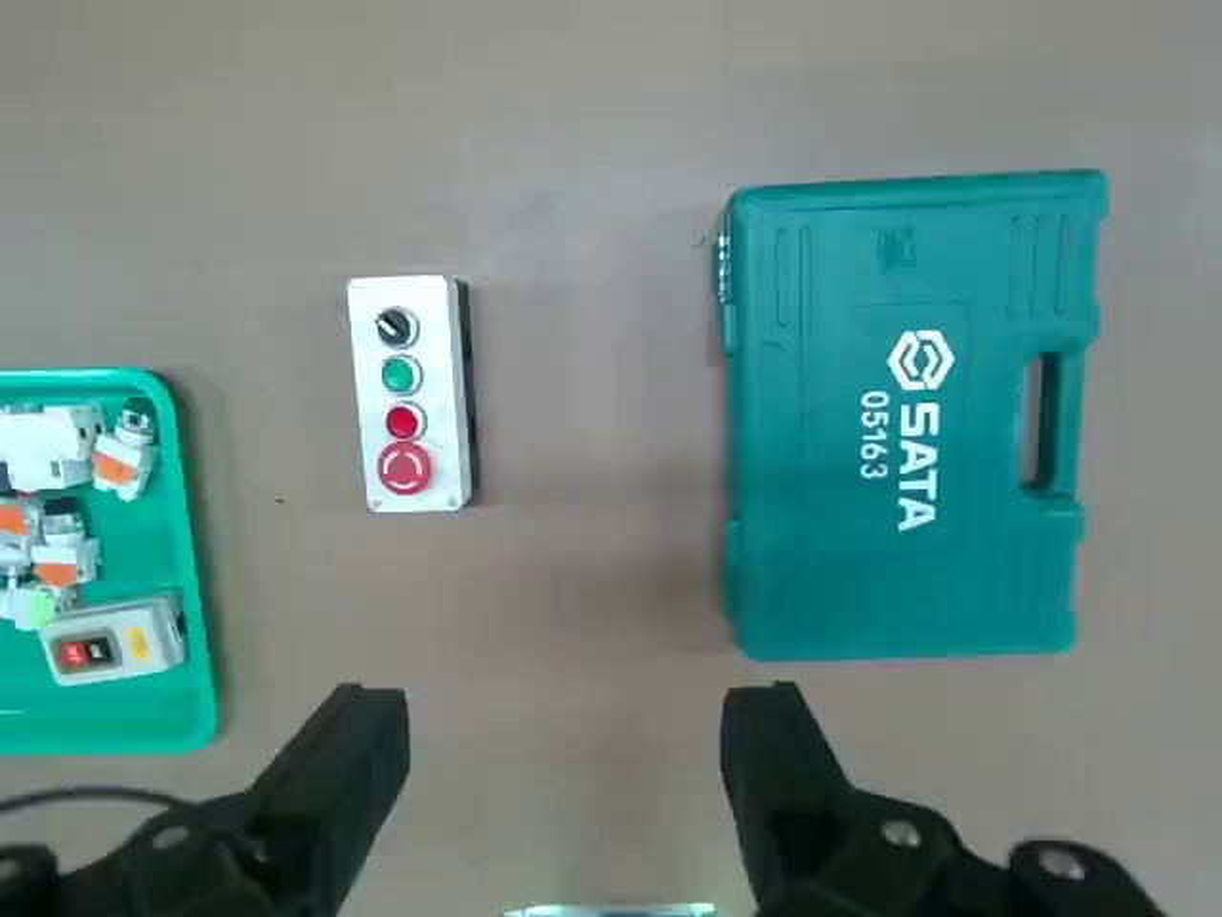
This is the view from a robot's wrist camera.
Suppose the larger red emergency stop button located at column 405, row 469 gets nudged to the left in the picture; would it end up more centred?
Options: no | yes
no

If a grasp were aimed at the exact centre of this view, on which side of the green button located at column 396, row 371 would the gripper close, left or right?
Options: left | right
right

